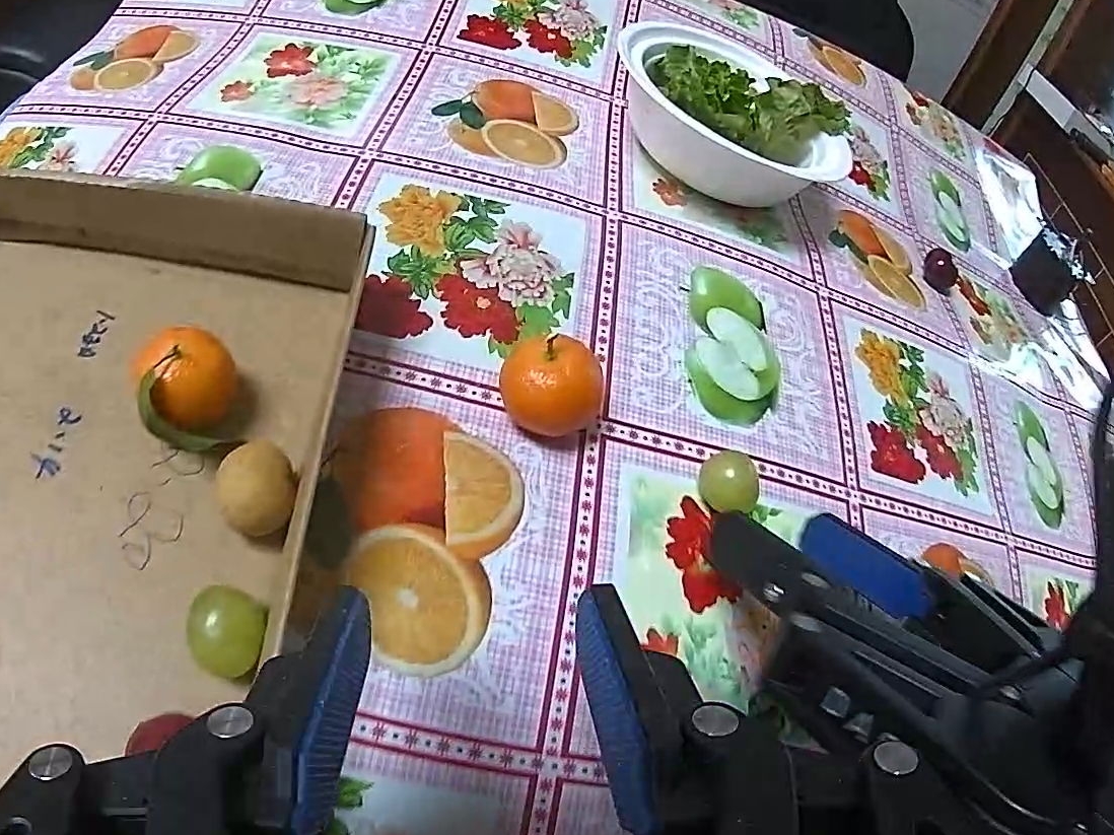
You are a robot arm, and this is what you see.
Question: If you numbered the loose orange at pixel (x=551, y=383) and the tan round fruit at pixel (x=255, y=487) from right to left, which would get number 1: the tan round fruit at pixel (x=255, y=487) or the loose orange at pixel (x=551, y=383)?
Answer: the loose orange

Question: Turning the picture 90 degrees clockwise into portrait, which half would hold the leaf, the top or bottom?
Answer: top

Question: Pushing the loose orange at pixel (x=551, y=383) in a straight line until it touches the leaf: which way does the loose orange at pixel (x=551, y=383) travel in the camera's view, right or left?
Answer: left

